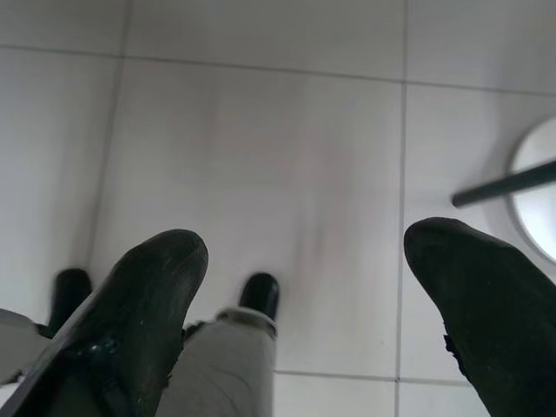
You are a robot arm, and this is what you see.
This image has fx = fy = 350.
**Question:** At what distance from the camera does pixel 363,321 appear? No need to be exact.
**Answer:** 608 mm

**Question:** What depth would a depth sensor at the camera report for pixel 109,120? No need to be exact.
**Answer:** 665 mm

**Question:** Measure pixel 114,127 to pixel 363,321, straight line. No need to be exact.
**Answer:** 573 mm

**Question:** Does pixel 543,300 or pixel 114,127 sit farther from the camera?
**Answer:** Pixel 114,127

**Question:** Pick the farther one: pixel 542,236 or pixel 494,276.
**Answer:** Pixel 542,236

